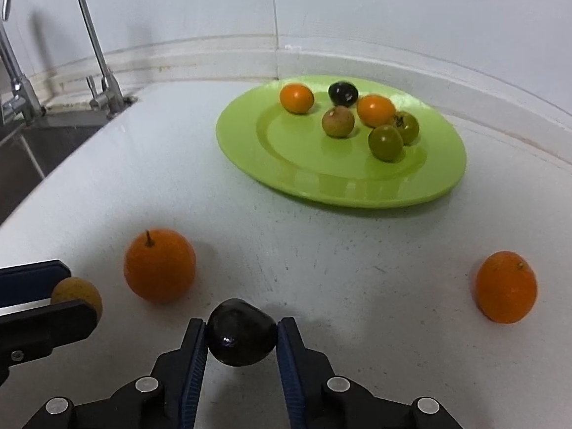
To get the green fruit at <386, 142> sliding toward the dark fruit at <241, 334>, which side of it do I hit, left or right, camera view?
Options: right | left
right
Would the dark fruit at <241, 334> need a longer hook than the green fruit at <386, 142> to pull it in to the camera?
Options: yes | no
no
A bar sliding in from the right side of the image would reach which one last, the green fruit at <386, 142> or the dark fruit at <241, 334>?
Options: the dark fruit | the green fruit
the dark fruit
